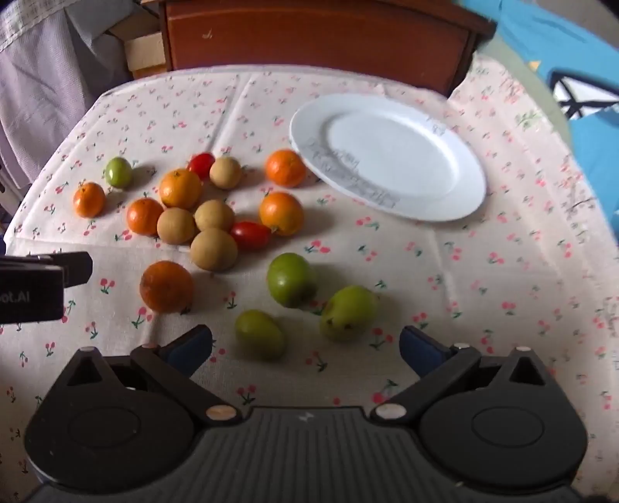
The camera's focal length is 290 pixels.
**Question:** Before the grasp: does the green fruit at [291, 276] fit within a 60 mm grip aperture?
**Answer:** Yes

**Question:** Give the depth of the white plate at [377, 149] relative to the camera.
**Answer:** 266 mm

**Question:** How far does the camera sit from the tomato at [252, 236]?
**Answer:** 189 mm

